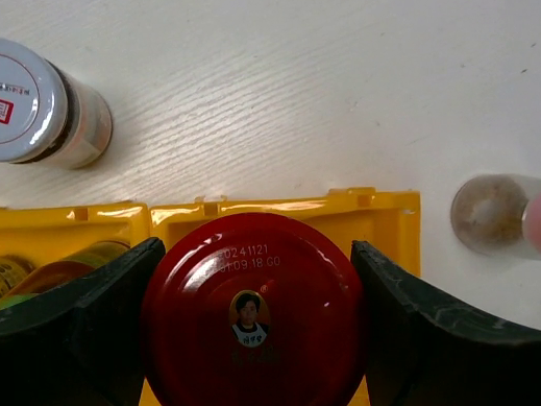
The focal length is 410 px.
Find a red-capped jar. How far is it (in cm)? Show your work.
Pixel: (254, 351)
Opposite edges: (143, 336), (362, 326)
Size in pixels = sqrt((362 - 143)^2 + (336 - 326)^2) = 219 px
True size: about 5.6 cm
Distance from the camera = focal length * true size / size in pixels = 410 * 5.6 / 219 = 10.5 cm
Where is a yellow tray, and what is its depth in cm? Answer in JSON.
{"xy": [291, 203], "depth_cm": 23.6}
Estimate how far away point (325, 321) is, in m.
0.103
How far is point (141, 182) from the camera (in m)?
0.301
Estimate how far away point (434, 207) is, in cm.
32.2
